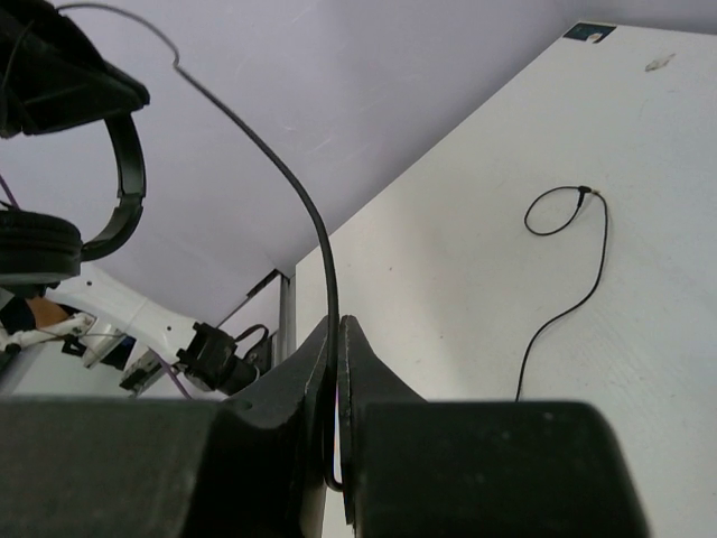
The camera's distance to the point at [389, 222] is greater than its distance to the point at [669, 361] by 44.8 cm.
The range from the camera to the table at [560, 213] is 50.8 cm.
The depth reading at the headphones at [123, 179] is 33.6 cm.
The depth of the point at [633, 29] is 63.2 cm.
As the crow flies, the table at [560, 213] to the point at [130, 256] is 83.1 cm.
